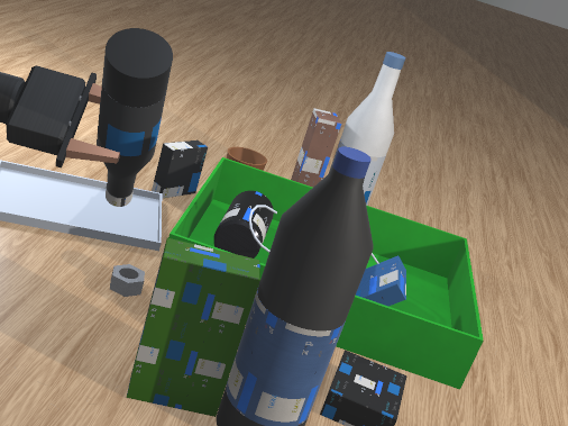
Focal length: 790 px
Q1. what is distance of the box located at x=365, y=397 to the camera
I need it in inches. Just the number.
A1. 33.7

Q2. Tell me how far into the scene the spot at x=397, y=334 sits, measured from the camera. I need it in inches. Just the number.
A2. 38.3

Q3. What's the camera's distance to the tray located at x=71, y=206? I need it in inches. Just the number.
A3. 43.5

